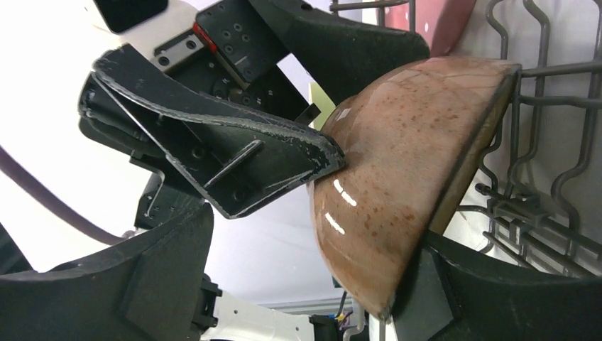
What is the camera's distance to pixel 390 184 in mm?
103

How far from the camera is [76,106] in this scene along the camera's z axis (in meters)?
0.631

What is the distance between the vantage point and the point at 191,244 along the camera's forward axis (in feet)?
0.378

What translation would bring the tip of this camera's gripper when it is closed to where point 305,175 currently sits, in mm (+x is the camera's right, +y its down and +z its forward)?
(6, -16, -22)

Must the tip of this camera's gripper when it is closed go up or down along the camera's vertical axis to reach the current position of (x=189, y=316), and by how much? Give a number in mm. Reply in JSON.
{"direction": "down", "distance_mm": 37}

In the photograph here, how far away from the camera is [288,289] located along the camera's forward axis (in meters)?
0.898

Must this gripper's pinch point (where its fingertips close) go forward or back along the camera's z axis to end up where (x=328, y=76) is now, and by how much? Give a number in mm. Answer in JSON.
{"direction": "forward", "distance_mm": 41}

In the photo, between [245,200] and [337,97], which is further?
[337,97]

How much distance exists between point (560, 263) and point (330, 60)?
6.05 inches

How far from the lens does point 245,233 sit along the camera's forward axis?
0.817m

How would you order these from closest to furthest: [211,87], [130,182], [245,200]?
1. [245,200]
2. [211,87]
3. [130,182]

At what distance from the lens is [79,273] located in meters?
0.062

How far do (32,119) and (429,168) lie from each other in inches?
32.37

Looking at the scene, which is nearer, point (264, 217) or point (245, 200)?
point (245, 200)

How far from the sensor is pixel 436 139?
9.9 cm

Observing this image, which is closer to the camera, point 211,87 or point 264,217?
point 211,87

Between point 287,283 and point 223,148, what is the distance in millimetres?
816

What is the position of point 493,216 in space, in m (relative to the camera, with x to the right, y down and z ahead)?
(0.122, 0.029, 0.192)

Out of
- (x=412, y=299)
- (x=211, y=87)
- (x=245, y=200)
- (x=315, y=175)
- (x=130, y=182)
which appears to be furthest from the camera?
(x=130, y=182)

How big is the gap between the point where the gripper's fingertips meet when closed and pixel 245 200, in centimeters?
2.6

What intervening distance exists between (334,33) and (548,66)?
0.348ft

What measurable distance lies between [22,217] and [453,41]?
0.969m

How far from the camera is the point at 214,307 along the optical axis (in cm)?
46.7

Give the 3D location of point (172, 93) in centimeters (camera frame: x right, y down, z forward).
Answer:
(-5.6, -3.4, 13.7)

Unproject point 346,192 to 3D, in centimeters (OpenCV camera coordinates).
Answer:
(1.7, 0.8, 11.4)

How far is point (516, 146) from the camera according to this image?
0.549ft
